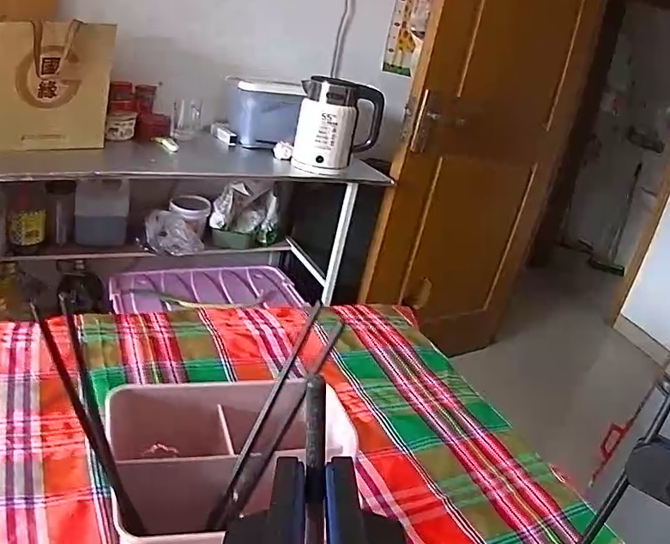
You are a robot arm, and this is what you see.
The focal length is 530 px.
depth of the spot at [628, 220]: 12 feet
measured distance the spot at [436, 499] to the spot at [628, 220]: 13 feet
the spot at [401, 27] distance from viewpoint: 6 feet
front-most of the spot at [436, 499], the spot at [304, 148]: the spot at [436, 499]
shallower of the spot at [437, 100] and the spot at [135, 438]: the spot at [135, 438]
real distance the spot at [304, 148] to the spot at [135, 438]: 4 feet
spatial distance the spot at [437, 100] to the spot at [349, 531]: 5 feet
